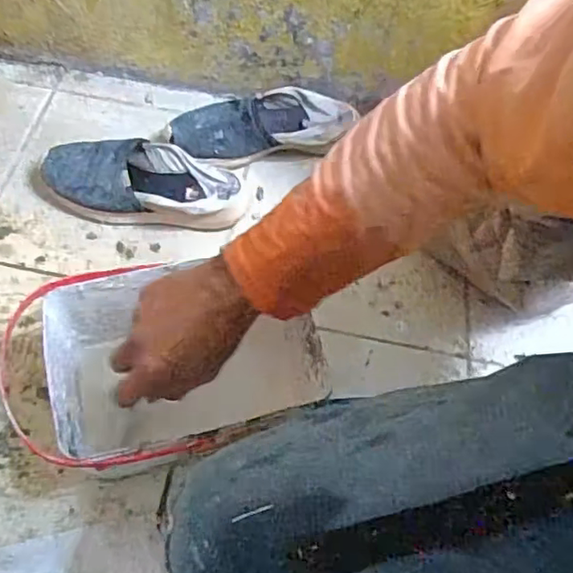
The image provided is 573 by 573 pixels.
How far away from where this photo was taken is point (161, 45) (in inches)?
32.09

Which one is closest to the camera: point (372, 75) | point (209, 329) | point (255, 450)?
point (255, 450)

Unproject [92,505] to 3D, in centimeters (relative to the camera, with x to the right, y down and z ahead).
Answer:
(-18.6, 21.0, 58.4)

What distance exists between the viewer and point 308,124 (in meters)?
0.85

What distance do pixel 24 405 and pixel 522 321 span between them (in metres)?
0.58

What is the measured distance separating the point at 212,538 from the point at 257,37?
25.30 inches

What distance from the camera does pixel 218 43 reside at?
31.84 inches

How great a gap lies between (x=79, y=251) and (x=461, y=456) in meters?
0.52

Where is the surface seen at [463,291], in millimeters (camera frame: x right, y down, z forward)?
(215, 5, 765)

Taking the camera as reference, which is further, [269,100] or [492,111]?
[269,100]

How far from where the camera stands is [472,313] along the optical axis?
2.477ft

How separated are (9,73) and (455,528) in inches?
33.32

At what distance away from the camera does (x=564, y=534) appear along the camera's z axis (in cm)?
34.1

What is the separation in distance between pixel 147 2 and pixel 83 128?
0.19 m

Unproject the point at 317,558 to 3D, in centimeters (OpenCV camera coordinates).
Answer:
(1.6, 15.2, 35.1)

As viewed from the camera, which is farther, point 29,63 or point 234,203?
point 29,63

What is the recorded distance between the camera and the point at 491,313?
757 millimetres

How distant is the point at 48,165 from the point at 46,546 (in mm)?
425

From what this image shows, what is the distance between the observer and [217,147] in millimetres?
782

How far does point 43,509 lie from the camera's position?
1.903 feet

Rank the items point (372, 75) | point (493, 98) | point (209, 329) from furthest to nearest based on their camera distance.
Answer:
point (372, 75) → point (209, 329) → point (493, 98)

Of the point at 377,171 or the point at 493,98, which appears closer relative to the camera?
the point at 493,98

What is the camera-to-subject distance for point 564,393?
376mm
